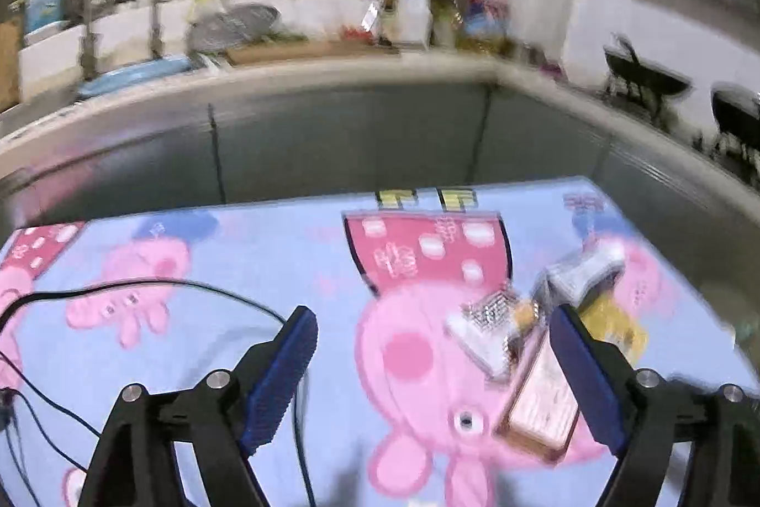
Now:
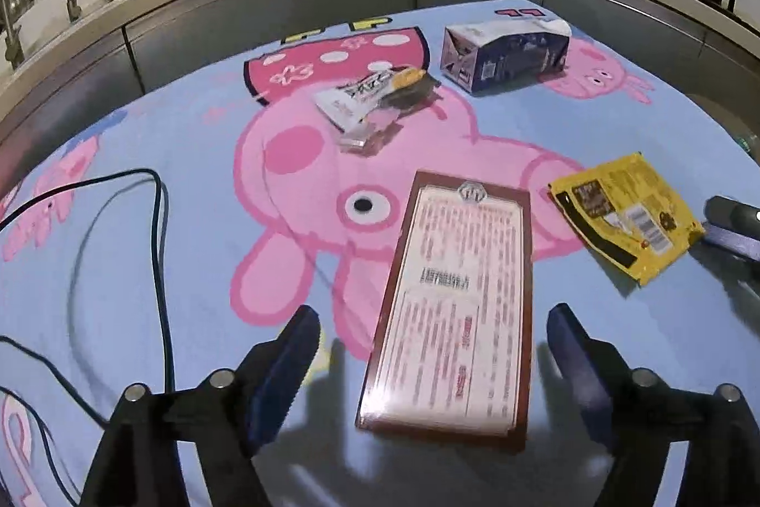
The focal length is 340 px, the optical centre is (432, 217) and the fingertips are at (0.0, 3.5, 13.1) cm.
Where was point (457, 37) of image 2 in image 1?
[556, 288]
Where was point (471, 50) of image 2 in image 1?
[565, 303]
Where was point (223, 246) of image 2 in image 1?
[359, 436]
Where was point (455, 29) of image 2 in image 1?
[555, 279]
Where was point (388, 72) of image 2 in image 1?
[503, 299]
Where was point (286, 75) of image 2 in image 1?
[390, 258]
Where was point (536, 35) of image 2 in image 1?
[607, 277]
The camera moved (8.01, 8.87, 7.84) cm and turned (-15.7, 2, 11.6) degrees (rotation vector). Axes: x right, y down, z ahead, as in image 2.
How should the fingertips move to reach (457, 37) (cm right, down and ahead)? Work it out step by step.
Same point in image 1: (556, 288)
Lens distortion: too large to triangulate
Estimated depth ≈ 24.0 cm
Right of the camera ≈ 2.0 cm
Down from the camera ≈ -14.1 cm
Offset = (right, down, depth) - fingertips = (2.0, -14.1, 24.0) - (0.0, 3.5, 13.1) = (2.0, -17.6, 10.9) cm
Would closing now pinch that exact spot? no
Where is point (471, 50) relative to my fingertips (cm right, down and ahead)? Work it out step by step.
Same point in image 1: (565, 303)
Lens distortion: too large to triangulate
Estimated depth ≈ 23.5 cm
Right of the camera ≈ 3.0 cm
Down from the camera ≈ -12.7 cm
Offset = (right, down, depth) - fingertips = (3.0, -12.7, 23.5) - (0.0, 3.5, 13.1) = (3.0, -16.2, 10.4) cm
Would closing now pinch that exact spot? no
